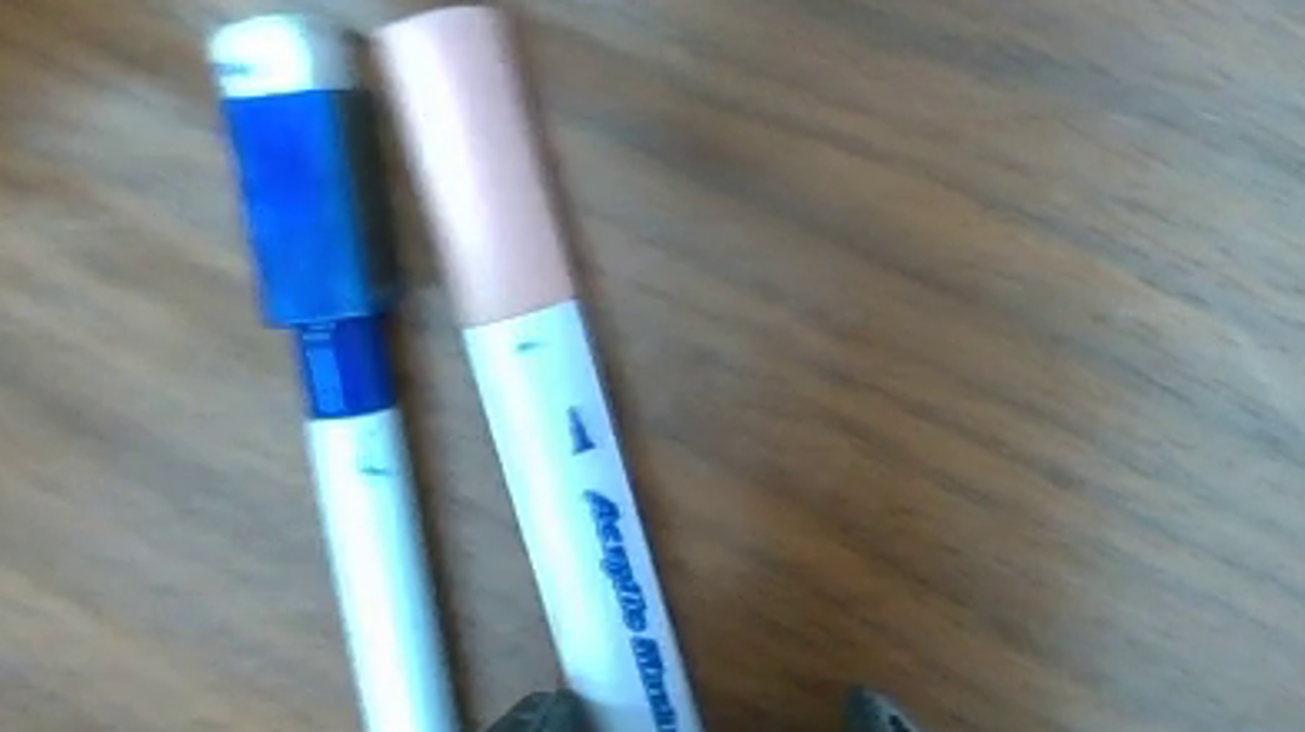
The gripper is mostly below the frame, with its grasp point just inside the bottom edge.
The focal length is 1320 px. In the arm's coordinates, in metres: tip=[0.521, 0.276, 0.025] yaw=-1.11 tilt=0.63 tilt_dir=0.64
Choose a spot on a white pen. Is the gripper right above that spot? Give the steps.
White pen: pixel (447, 61)
Where the gripper would land: (703, 720)
Offset right in the picture ~ -0.024 m
Offset up in the picture ~ 0.070 m
Picture right, in the arm's axes = (cos(yaw), sin(yaw)) = (cos(-1.11), sin(-1.11)) = (0.445, -0.896)
Picture up, in the arm's axes = (-sin(yaw), cos(yaw)) = (0.896, 0.445)
Move = offset right * picture right + offset up * picture up = -0.024 * (0.445, -0.896) + 0.070 * (0.896, 0.445) = (0.052, 0.053) m
Target = tip + move = (0.521, 0.276) + (0.052, 0.053) = (0.573, 0.329) m
Length of the move = sqrt(0.052**2 + 0.053**2) = 0.074 m
Lined up (within 0.02 m)? 0.074 >= 0.02, so no
